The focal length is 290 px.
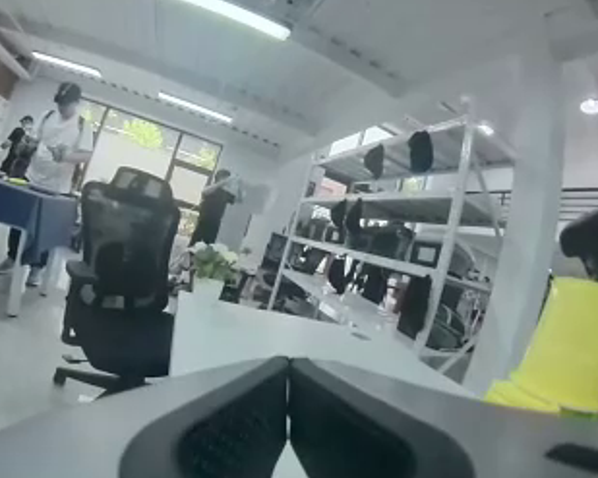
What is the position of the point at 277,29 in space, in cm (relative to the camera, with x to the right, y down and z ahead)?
(-15.2, -163.8, 197.1)

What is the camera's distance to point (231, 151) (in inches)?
183.76

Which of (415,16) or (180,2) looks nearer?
(415,16)

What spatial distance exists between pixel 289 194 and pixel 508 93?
3679mm

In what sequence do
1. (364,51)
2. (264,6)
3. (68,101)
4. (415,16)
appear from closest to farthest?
(68,101) → (415,16) → (264,6) → (364,51)

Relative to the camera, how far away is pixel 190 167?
4447 millimetres

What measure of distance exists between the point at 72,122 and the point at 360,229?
2.426 metres

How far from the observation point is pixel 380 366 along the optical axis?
60.9 cm

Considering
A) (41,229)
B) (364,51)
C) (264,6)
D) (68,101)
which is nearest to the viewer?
(41,229)

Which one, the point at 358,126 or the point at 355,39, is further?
the point at 358,126

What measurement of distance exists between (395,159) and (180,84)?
3130mm

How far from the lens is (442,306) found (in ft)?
5.286

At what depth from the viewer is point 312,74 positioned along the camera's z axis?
10.146ft

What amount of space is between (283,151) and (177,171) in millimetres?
1889

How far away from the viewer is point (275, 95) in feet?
12.578

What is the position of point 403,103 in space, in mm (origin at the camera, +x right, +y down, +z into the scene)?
(1123, -1424, 2840)

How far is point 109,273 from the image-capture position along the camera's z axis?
1.158m

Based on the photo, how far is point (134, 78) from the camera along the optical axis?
3.826m

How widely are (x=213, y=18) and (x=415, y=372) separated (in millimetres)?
3252

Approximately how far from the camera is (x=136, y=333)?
1.055 m

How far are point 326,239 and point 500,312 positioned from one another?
153.9cm

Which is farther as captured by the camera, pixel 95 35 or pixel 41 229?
pixel 95 35

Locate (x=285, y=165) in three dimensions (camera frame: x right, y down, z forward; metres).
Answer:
(-0.229, -1.275, 4.952)
